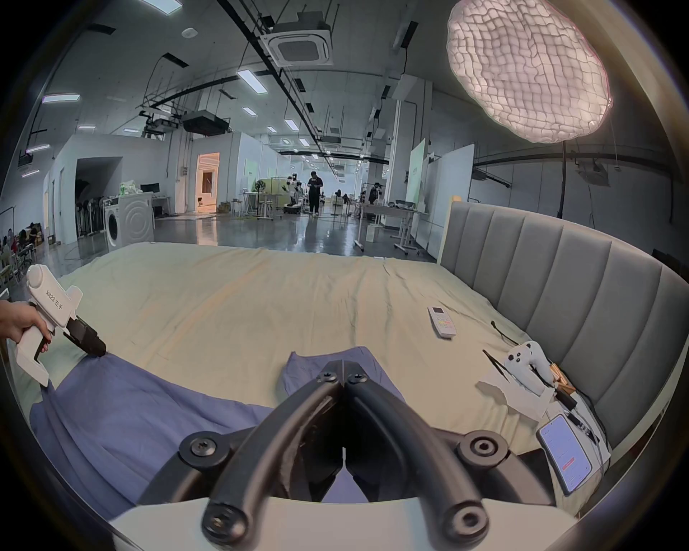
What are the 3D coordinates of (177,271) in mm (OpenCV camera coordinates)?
(-610, -17, 583)

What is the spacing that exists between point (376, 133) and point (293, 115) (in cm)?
298.3

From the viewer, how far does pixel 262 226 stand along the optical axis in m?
4.321

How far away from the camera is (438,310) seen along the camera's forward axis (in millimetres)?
539

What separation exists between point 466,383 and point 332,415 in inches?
13.72

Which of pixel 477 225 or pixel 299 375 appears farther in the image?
pixel 477 225

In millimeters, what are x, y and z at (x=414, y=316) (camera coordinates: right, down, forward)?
(184, 108, 511)

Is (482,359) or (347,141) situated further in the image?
(347,141)

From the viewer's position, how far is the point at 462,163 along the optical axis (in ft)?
7.114

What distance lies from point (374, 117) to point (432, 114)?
1966mm

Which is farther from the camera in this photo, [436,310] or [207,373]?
[436,310]

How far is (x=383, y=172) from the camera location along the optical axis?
251.26 inches

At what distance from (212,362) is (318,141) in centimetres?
792.0

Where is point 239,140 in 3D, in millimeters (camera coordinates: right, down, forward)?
(-3490, -4502, 5225)

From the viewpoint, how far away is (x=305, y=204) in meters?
6.345

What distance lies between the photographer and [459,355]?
0.372 m

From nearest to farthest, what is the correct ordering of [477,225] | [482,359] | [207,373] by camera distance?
[207,373], [482,359], [477,225]

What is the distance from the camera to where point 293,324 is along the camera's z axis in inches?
16.87

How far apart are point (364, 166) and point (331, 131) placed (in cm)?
195.5

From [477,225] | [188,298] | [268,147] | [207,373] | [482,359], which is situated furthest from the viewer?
[268,147]

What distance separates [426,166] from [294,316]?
13.135 feet

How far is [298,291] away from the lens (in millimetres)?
576

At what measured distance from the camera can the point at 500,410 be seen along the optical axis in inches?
9.00
